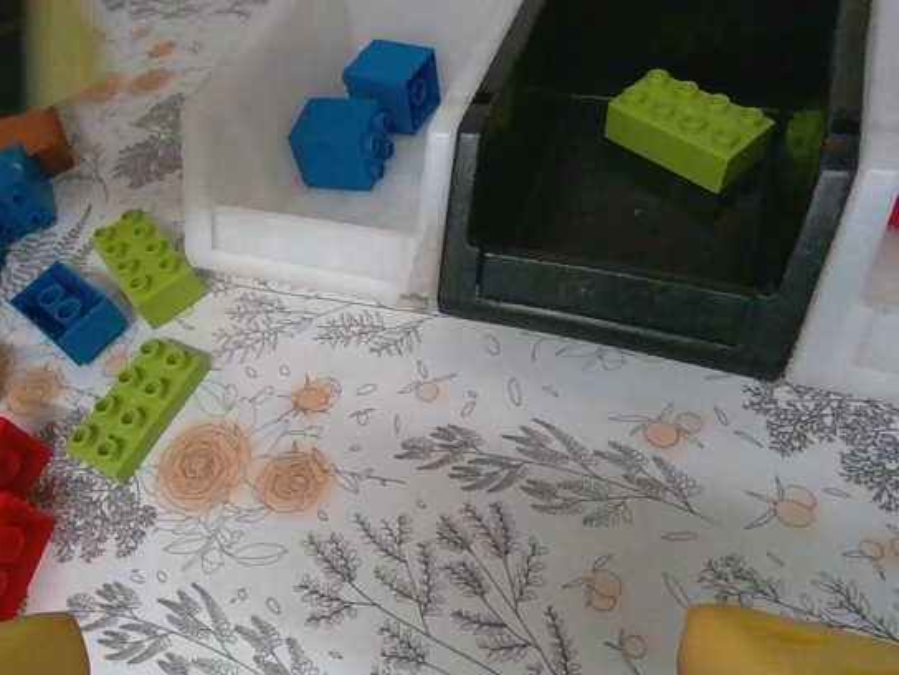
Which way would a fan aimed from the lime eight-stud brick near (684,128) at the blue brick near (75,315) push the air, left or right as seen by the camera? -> left
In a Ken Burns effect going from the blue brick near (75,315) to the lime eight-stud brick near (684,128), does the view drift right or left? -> right
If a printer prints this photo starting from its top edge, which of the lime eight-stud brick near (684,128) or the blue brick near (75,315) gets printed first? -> the lime eight-stud brick
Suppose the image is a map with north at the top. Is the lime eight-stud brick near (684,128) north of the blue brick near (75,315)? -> yes
